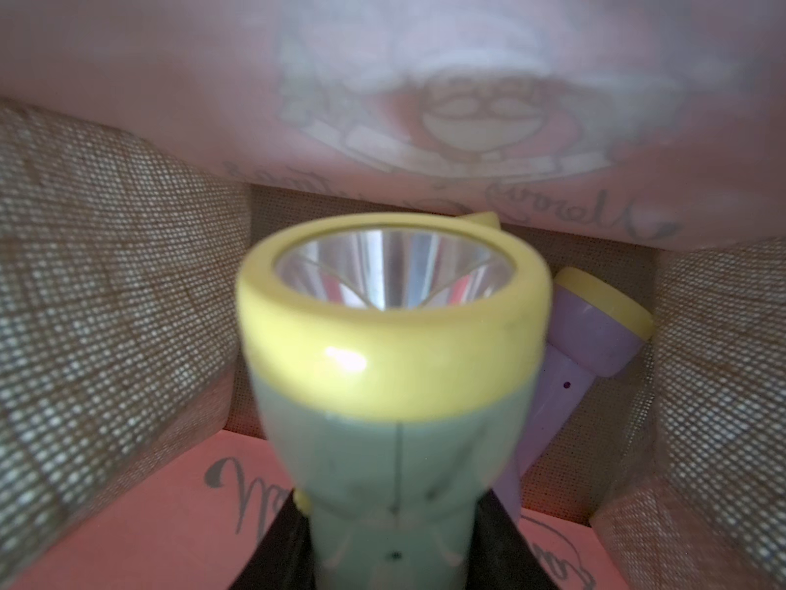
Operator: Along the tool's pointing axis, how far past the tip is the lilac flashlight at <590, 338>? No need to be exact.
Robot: Around 6 centimeters forward.
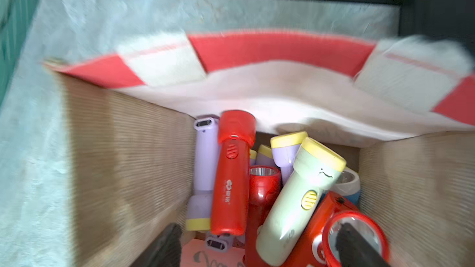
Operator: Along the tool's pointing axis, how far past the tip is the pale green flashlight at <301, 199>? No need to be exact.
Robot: Around 9 centimeters forward.
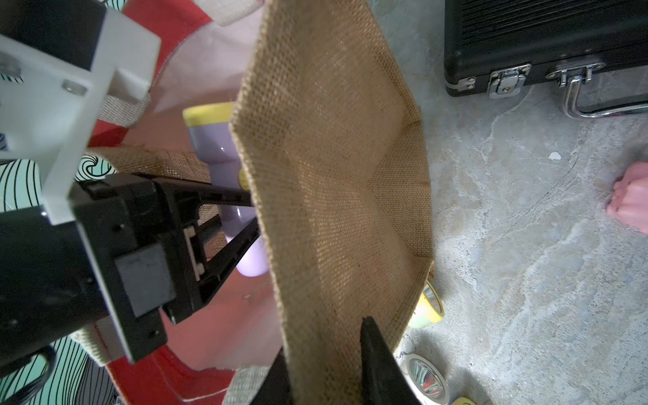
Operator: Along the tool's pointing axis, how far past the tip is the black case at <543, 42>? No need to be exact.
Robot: Around 15 centimeters forward.
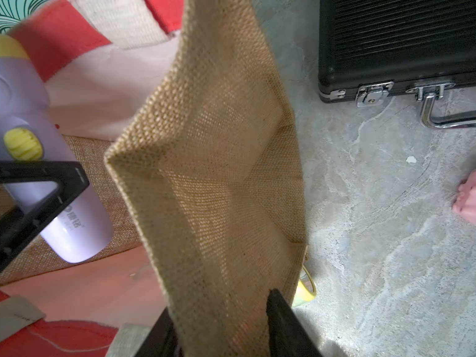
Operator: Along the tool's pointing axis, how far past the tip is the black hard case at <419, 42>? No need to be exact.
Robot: Around 15 centimeters forward.
